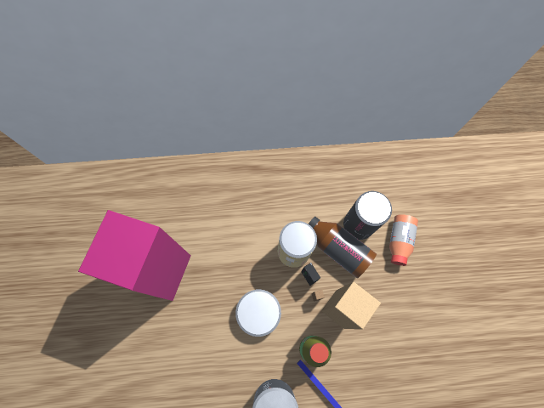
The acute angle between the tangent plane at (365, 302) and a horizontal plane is 0°.
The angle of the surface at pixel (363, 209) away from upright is 89°.
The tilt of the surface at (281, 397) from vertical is 89°.
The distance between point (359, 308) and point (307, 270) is 13.5 cm.
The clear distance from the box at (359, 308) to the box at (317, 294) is 1.3 cm.
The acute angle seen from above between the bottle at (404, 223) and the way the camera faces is 13°.
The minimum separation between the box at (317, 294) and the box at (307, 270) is 1.5 cm.
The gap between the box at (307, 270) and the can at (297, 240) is 0.9 cm.
